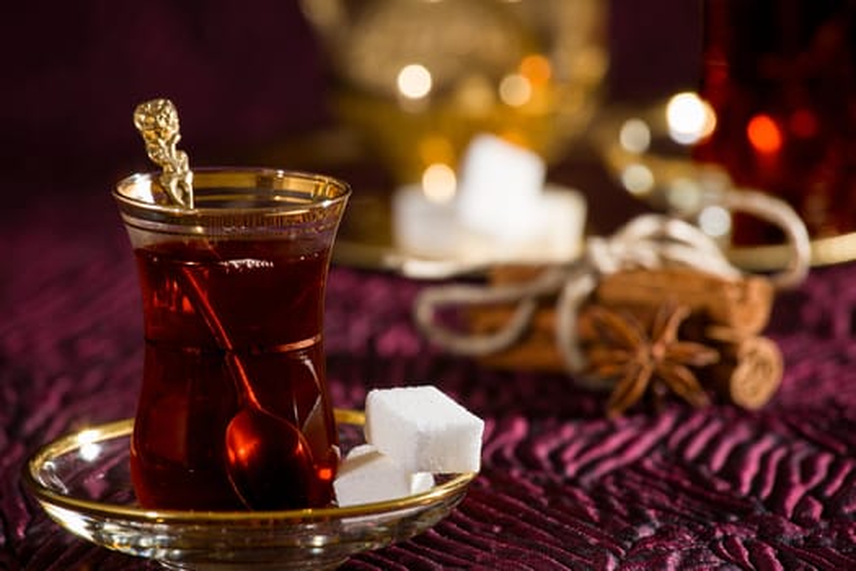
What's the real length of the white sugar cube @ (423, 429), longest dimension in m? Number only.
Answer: 0.028
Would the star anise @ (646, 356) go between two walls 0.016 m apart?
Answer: nope
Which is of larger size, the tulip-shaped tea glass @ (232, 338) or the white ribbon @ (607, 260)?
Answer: white ribbon
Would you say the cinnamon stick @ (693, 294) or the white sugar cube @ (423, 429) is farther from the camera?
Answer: cinnamon stick
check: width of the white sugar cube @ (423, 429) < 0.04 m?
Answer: yep
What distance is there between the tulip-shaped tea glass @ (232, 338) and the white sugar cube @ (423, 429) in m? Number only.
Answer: 0.048
